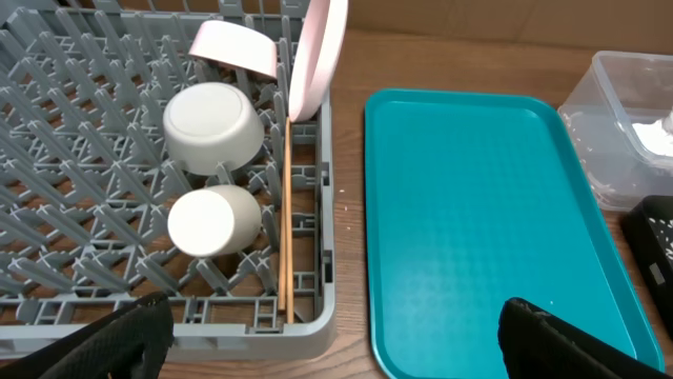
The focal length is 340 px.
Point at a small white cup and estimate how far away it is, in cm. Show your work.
Position in the image: (216, 212)
Endpoints: (209, 188), (219, 254)
Span in pixels = √((219 - 209)² + (254 - 188)²) = 67 px
Physical span ≈ 5.8 cm
Distance = focal length · physical span / span in pixels = 340 · 5.8 / 67 = 29.4 cm
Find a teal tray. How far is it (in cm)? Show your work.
Position in the image: (487, 231)
Endpoints: (367, 236), (606, 227)
Span in pixels = √((606 - 367)² + (236 - 227)²) = 239 px
Physical span ≈ 30.6 cm
Distance = focal length · physical span / span in pixels = 340 · 30.6 / 239 = 43.5 cm
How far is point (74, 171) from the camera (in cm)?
36.5
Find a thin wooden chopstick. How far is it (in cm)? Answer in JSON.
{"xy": [288, 132], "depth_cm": 42.8}
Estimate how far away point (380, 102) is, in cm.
53.2
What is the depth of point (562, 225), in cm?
44.0
